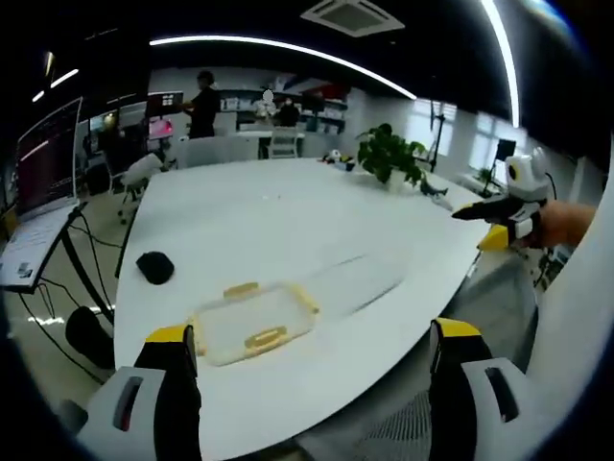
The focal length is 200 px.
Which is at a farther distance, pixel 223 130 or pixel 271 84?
pixel 271 84

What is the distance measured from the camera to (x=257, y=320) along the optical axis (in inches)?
11.25

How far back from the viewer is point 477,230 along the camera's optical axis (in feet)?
2.28

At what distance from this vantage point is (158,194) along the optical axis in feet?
2.11

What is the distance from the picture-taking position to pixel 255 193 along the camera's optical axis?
2.353 ft

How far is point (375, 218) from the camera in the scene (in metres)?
0.65

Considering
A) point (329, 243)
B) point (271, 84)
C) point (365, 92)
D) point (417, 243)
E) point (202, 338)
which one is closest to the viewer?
point (202, 338)

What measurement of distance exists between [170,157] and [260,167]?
3.91m

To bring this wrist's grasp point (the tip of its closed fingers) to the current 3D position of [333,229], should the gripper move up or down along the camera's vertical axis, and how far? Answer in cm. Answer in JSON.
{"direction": "up", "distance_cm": 5.7}

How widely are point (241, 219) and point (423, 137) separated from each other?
5619mm

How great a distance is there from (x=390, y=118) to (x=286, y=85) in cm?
312.2

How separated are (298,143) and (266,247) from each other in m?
3.06

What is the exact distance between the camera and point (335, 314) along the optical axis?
0.31 meters

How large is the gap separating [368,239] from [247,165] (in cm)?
84.2

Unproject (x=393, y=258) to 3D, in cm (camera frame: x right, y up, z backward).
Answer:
(19.9, -6.7, -46.6)

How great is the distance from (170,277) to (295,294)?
25.2 cm

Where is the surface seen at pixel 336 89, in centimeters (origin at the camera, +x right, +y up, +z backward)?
(71.5, 420.2, -496.9)

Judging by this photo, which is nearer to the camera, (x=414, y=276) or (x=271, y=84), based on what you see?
(x=414, y=276)

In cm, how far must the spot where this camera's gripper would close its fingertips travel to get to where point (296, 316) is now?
19.8

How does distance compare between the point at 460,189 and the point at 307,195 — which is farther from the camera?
the point at 460,189

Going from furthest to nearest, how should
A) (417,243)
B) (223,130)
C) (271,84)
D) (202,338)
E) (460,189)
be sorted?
(271,84) > (223,130) > (460,189) > (417,243) > (202,338)

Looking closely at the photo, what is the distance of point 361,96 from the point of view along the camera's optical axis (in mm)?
5283

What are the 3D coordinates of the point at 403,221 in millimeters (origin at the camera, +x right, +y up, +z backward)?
(317, 35, -659)

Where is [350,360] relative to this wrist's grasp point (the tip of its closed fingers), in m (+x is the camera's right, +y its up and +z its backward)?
(0.057, -0.132, -0.118)

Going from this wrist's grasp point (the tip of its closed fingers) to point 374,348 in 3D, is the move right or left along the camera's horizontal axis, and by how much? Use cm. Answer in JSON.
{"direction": "right", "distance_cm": 9.7}

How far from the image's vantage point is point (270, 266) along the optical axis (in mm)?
397

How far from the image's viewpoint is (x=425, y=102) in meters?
4.05
